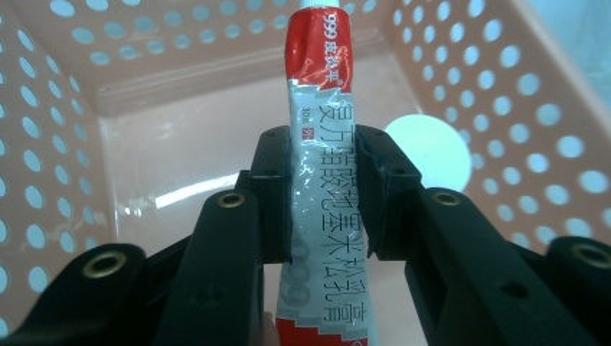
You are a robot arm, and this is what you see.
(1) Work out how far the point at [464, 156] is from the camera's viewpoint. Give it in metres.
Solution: approx. 0.130 metres
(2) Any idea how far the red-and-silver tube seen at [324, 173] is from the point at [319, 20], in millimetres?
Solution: approx. 48 millimetres
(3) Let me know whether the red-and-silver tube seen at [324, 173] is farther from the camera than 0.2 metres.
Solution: no
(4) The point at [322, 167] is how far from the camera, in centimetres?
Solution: approx. 9.6 centimetres
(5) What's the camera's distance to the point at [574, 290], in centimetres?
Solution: approx. 5.6 centimetres
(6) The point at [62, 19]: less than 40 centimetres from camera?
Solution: yes
